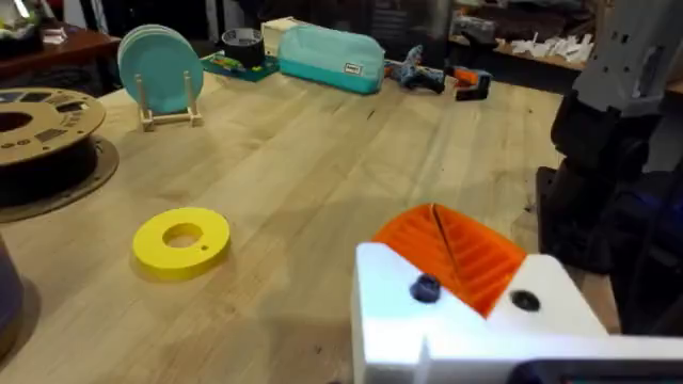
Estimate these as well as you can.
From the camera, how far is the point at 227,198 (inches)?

18.1

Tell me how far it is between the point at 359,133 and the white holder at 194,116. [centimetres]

25.7

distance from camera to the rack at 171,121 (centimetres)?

59.9

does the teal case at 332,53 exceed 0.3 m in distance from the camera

yes

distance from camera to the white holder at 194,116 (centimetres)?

59.6

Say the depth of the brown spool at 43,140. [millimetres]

405

